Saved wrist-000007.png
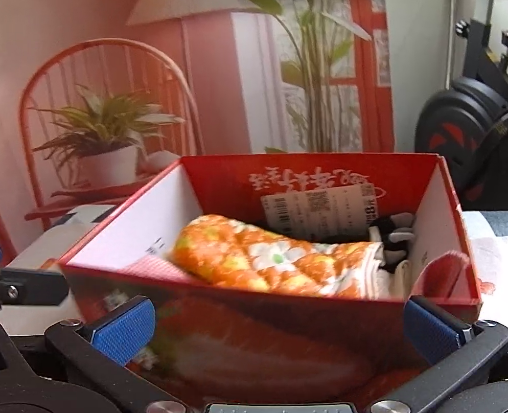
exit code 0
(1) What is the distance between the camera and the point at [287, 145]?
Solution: 91.1 cm.
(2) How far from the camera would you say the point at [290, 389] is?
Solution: 25.3 cm.
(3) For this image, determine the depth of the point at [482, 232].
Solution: 43.7 cm.
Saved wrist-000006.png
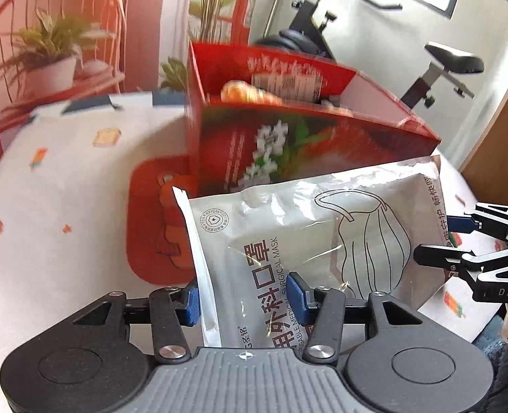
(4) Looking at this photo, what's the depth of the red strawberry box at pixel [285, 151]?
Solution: 22.3 cm.
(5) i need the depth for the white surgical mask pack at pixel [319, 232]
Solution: 15.6 cm.
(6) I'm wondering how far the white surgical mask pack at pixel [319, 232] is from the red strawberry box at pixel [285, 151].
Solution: 9.4 cm.
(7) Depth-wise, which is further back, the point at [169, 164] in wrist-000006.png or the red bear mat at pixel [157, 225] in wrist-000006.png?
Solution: The point at [169, 164] in wrist-000006.png.
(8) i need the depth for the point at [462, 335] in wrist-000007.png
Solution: 8.4 cm.
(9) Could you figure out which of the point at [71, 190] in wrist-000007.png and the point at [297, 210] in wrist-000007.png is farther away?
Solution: The point at [71, 190] in wrist-000007.png.
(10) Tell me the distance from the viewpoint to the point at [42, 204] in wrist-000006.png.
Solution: 21.9 cm.
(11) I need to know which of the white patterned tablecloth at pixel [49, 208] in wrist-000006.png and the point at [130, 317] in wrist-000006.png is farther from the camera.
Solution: The white patterned tablecloth at pixel [49, 208] in wrist-000006.png.
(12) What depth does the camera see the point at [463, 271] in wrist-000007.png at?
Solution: 21.0 cm.
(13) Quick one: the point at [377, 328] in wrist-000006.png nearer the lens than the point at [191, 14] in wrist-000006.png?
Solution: Yes.
